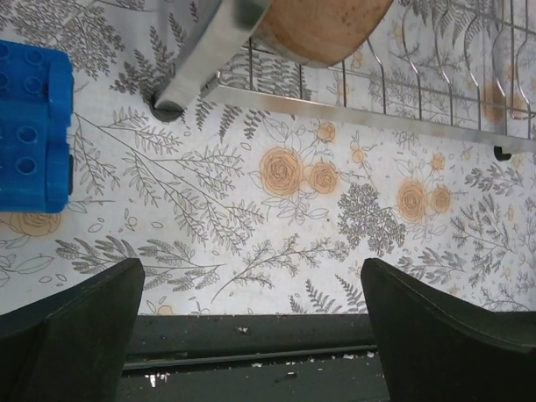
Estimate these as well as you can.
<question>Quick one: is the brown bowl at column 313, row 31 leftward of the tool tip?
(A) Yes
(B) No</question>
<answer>B</answer>
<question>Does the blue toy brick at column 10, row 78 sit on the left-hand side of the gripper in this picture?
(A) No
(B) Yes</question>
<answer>B</answer>
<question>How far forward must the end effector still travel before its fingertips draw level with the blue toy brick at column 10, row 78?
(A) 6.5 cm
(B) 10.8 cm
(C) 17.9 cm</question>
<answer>B</answer>
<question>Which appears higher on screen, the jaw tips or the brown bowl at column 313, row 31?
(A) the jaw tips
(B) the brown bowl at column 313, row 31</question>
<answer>B</answer>
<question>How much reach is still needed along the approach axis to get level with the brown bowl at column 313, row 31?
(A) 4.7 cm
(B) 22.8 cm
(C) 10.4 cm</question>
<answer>C</answer>
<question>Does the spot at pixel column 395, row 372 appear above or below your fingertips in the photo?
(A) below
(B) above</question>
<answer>A</answer>
